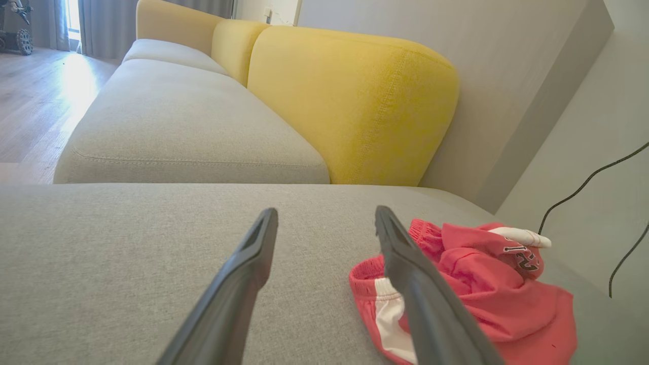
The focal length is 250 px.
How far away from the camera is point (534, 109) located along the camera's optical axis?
0.611m

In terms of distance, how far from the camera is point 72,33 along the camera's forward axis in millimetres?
2341

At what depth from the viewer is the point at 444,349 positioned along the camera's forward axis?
2.15 inches

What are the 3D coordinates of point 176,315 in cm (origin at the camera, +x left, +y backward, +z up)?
(10.6, -17.4, -8.8)

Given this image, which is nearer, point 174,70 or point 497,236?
point 497,236

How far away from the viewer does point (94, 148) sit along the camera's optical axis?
41.1 centimetres

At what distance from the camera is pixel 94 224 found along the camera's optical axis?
0.744 ft

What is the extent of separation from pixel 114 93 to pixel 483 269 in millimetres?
873

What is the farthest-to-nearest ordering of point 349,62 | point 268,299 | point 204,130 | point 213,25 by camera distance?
point 213,25, point 349,62, point 204,130, point 268,299

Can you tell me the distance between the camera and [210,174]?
1.626 feet

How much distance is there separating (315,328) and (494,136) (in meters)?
0.711

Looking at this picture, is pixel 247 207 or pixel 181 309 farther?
pixel 247 207

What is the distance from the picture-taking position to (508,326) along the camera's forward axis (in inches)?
8.02

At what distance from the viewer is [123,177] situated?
0.416 meters

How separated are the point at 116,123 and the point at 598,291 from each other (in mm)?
940

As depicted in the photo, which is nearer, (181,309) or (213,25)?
(181,309)

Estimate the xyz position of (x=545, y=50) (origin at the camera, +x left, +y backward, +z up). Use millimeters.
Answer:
(-526, -558, 341)

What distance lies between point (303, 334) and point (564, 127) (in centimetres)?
95.5

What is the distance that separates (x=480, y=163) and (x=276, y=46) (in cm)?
95.3

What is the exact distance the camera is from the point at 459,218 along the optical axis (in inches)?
18.82

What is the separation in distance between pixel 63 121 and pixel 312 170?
4.460 ft

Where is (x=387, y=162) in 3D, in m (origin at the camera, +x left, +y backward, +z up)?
(-0.176, -0.688, 0.085)

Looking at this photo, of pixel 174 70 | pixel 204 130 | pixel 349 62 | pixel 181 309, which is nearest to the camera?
pixel 181 309
